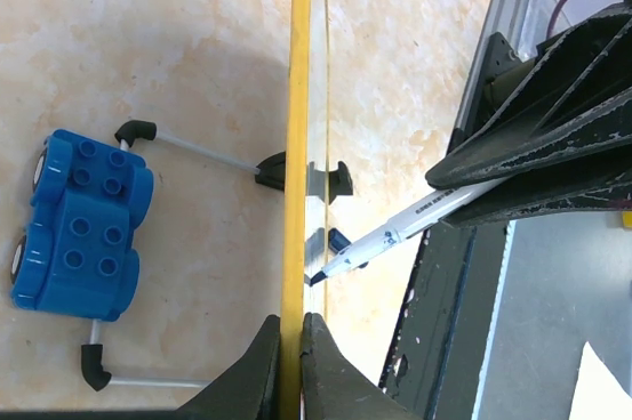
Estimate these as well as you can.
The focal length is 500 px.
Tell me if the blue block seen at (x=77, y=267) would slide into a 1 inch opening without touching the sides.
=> No.
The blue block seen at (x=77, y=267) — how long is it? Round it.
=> I'd guess 4 inches.
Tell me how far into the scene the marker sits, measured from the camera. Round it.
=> 7 inches.
